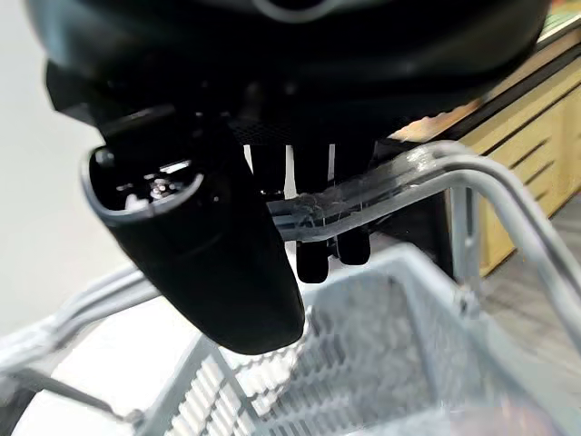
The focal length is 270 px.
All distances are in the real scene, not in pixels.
Question: What's the as-the-crow-flies distance from the spot at (222, 288) to the spot at (527, 226)? A rough figure will do. Answer in a sentence.
Answer: That's roughly 0.08 meters.

Question: farther from camera: the spot at (396, 55) or the spot at (423, 167)? Answer in a sentence.
Answer: I'd go with the spot at (423, 167).

Question: Tell me how far into the scene the spot at (318, 227) sits, measured from the camera. A rough figure will do. Answer in a sentence.
Answer: It's 0.09 meters away.

Question: How far does the camera sit from the spot at (527, 226)? A rough figure will do. Tell me briefly.
Answer: Roughly 0.07 meters from the viewpoint.

Question: 0.08 meters: is the spot at (222, 288) farther than that from the camera? (yes/no)
Answer: No

Question: How much is the distance from the spot at (318, 227) to the spot at (396, 55)? A rough figure will do. Answer in a sentence.
Answer: It's about 0.05 meters.

Question: camera distance: the spot at (528, 200) less than the spot at (566, 103)? (yes/no)
Answer: Yes

